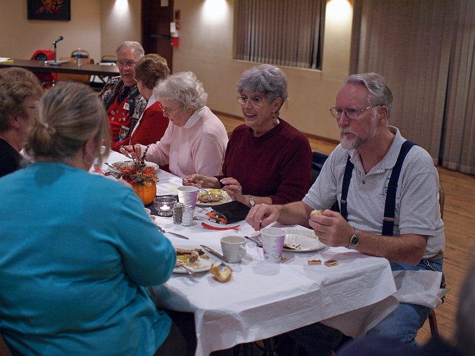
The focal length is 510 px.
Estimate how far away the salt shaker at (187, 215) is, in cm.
208.0
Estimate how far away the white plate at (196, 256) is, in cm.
169.7
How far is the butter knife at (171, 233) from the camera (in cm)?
198.5
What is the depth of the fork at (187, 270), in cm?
163.4
